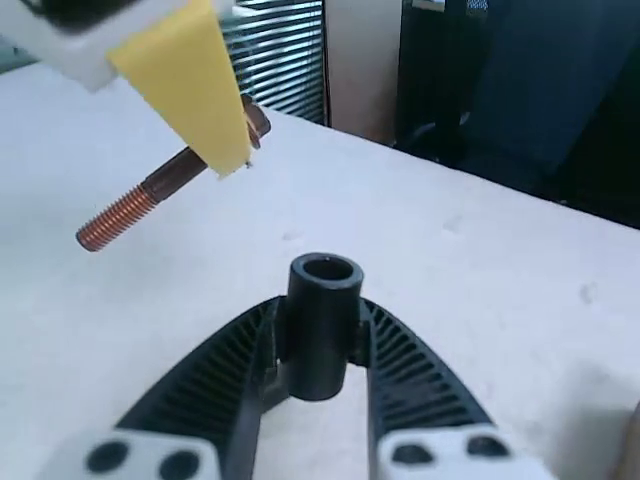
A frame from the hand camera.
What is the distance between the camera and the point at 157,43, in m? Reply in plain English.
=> The camera sees the point at 157,43 at a depth of 0.092 m.
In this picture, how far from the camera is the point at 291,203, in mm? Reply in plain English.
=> From where the picture was taken, the point at 291,203 is about 403 mm away.
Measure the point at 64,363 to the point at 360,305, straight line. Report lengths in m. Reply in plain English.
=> A straight line from the point at 64,363 to the point at 360,305 would be 0.204 m long.
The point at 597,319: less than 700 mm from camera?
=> Yep.
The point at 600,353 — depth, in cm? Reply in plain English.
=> The depth of the point at 600,353 is 28.4 cm.
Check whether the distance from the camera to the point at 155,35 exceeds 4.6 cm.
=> Yep.
